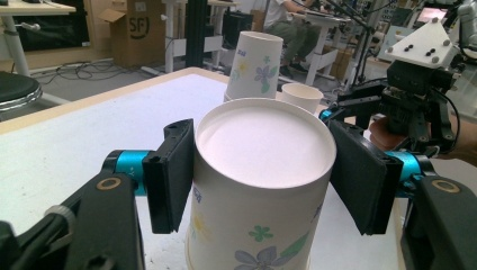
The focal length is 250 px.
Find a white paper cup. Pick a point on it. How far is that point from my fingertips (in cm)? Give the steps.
Where the fingertips would meet: pixel (259, 150), depth ≈ 11.4 cm
White paper cup: pixel (300, 95), depth ≈ 43.8 cm
Forward = object depth − fingertip depth = 43.8 − 11.4 = 32.4 cm
Right of the fingertips ≈ 10.2 cm
Down from the fingertips ≈ -7.9 cm
Straight-line distance = √(forward² + right² + down²) = √(32.4² + 10.2² + (-7.9)²) = 34.9 cm
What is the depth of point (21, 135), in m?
0.339
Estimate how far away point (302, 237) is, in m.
0.087
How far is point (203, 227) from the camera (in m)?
0.090
